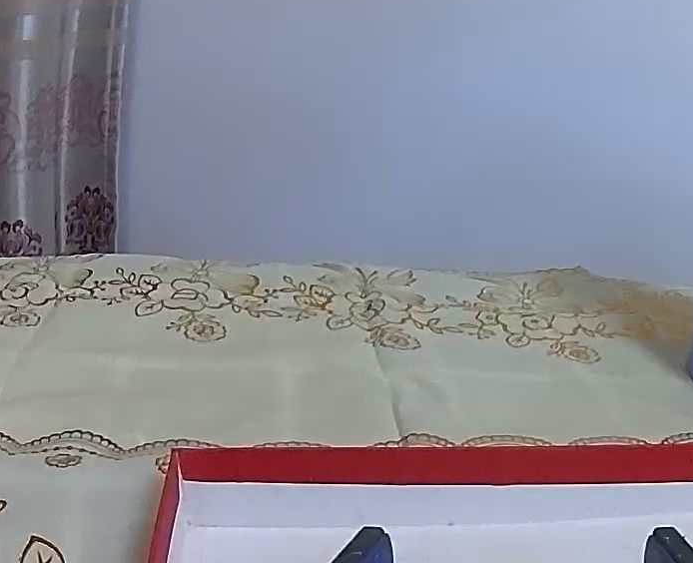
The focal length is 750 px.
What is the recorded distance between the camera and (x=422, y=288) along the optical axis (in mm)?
555

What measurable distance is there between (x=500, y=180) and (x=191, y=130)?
51.2cm

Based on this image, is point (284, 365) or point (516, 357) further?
point (516, 357)

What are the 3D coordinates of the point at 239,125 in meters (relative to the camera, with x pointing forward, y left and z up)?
(1.171, 0.177, 0.248)

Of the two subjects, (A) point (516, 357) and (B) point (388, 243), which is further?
(B) point (388, 243)

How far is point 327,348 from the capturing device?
44.2cm

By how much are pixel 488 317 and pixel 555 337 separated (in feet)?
0.159

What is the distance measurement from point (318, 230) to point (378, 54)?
0.944ft

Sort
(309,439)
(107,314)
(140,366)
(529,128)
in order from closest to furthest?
(309,439), (140,366), (107,314), (529,128)

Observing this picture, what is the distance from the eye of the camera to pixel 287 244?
1.201m

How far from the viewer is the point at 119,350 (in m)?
0.412

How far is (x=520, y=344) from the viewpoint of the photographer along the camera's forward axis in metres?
0.476

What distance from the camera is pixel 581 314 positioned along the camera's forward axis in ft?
1.737

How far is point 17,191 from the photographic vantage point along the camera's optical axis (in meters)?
1.108

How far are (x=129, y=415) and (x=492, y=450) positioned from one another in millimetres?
179

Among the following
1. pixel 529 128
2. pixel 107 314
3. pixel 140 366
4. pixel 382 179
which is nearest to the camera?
pixel 140 366

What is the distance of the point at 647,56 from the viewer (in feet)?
3.014

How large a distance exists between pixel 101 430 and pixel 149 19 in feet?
3.270

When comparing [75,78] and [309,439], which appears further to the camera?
[75,78]

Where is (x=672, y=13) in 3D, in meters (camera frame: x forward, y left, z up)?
(0.885, -0.413, 0.371)

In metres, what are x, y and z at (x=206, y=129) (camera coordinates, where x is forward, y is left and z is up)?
(1.194, 0.235, 0.248)

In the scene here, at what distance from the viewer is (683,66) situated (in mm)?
902

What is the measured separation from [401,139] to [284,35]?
0.812 ft
